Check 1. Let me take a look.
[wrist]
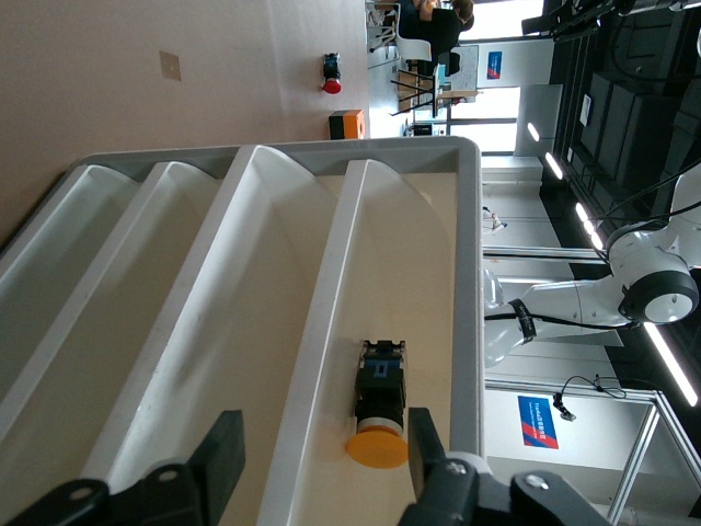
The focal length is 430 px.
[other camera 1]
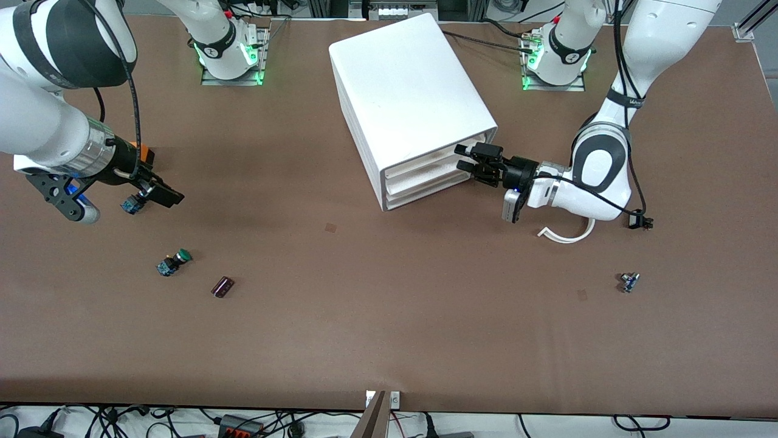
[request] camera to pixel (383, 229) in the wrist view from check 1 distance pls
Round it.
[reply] Roughly 28cm
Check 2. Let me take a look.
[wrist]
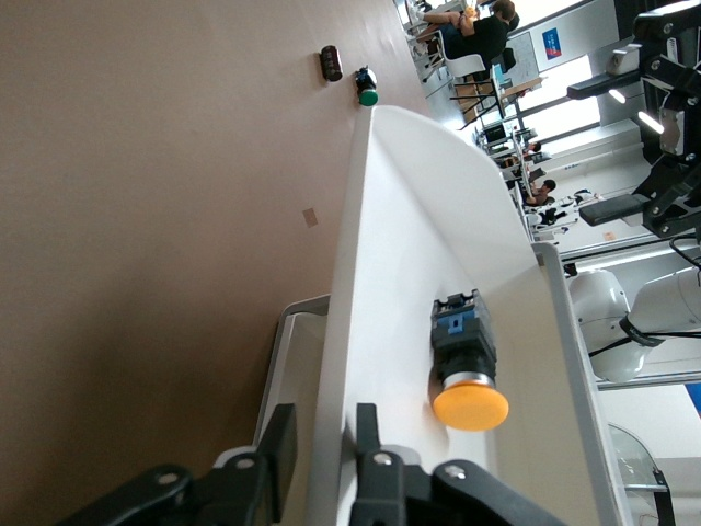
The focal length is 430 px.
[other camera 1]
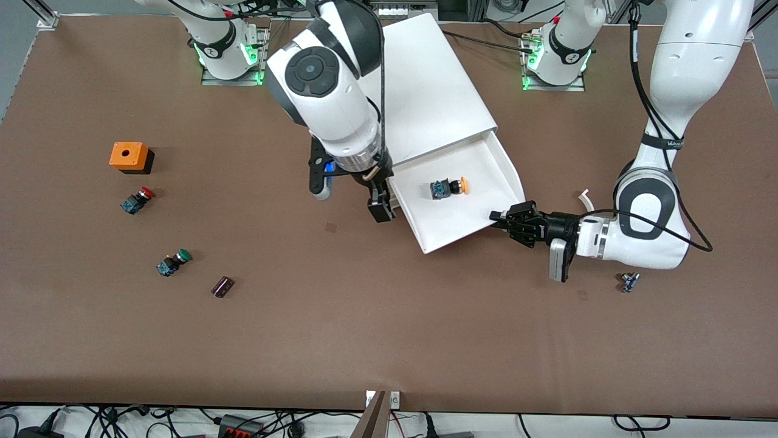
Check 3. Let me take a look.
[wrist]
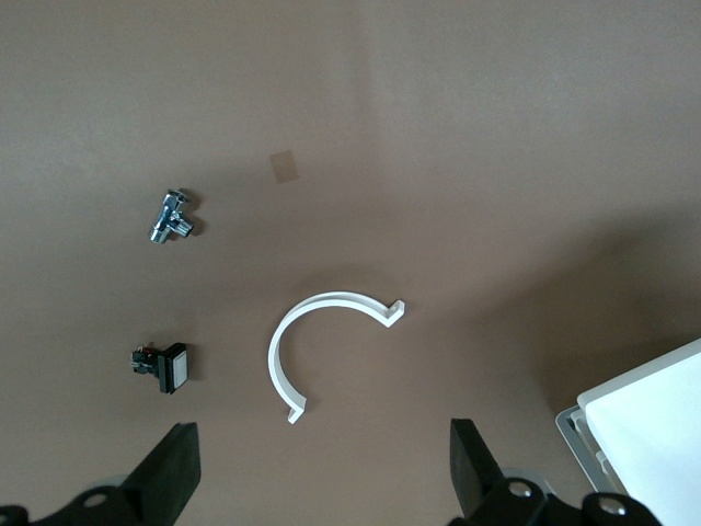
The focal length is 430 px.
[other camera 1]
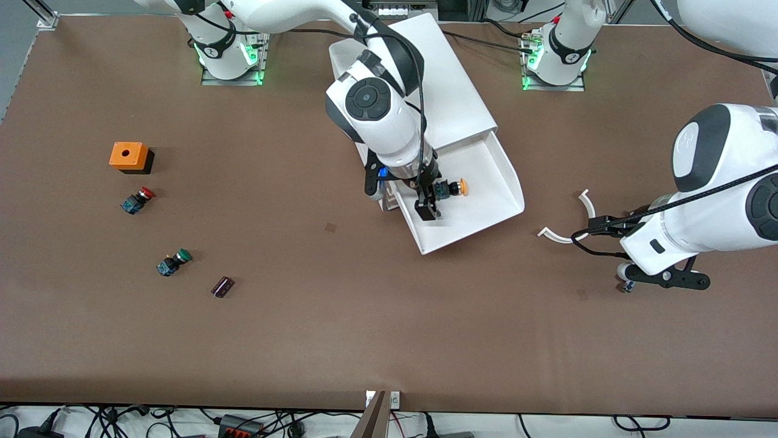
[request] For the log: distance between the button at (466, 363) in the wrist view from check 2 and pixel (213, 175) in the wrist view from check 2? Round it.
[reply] Roughly 32cm
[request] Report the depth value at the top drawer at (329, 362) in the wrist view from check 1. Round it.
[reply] Roughly 19cm
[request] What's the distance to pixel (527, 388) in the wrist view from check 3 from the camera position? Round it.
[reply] Roughly 50cm
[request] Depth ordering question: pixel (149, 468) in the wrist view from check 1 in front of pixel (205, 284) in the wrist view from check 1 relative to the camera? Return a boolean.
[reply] True
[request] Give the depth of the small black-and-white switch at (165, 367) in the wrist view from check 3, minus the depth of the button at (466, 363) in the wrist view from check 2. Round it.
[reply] 24cm
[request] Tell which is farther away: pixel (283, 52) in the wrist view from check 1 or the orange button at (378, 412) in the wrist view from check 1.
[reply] Pixel (283, 52) in the wrist view from check 1
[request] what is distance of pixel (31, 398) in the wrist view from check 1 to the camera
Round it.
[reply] Roughly 20cm
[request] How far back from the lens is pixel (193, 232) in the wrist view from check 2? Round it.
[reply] Roughly 39cm
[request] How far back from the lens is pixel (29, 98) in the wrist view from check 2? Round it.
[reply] Roughly 28cm
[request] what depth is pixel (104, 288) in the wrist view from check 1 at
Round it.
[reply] Roughly 23cm
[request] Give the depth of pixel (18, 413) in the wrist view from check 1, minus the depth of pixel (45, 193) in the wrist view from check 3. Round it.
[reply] -26cm
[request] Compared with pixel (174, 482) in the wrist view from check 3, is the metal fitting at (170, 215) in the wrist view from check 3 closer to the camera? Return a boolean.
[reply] False
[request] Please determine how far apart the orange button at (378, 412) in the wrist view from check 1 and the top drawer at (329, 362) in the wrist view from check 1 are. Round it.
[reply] Roughly 5cm
